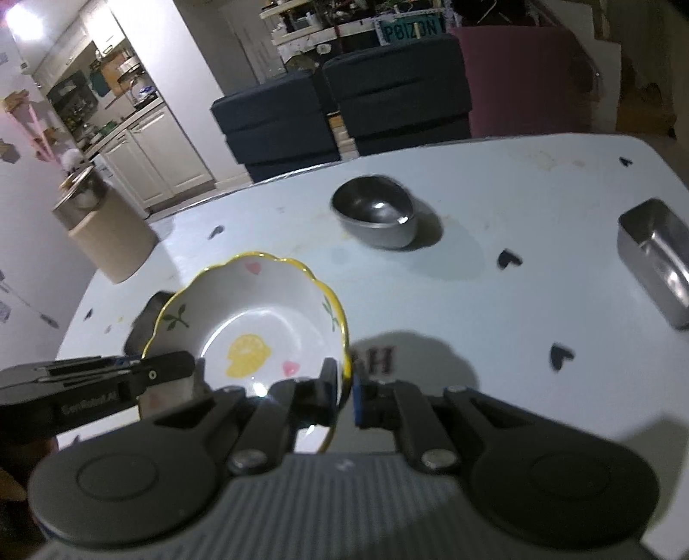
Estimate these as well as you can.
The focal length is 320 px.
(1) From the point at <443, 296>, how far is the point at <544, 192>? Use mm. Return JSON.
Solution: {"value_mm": 205}
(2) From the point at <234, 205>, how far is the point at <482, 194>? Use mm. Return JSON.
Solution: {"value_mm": 403}
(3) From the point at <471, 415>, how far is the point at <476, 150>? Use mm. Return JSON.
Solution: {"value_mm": 451}
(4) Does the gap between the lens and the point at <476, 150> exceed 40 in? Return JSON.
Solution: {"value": false}
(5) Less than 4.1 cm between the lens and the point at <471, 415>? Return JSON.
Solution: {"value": false}
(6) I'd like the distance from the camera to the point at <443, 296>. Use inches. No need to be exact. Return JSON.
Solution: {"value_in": 12}
